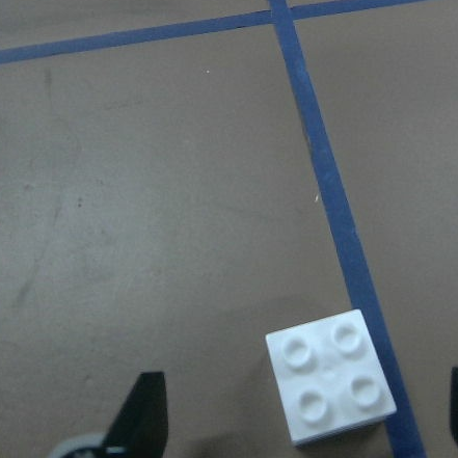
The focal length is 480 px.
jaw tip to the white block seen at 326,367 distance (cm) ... 1.8
